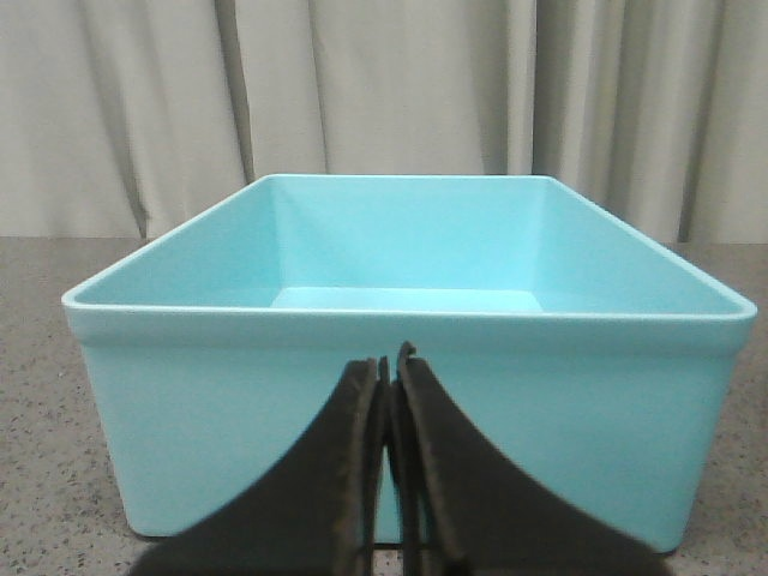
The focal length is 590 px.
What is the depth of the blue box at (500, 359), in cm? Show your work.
True span: about 21.8 cm
Edge pixels: (81, 347), (730, 367)
Span in pixels = sqrt((730 - 81)^2 + (367 - 347)^2) = 649 px
Depth = focal length * true span / span in pixels = 590 * 21.8 / 649 = 19.8 cm
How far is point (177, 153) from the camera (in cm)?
66.7
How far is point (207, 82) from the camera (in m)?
0.63
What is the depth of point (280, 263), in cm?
50.1
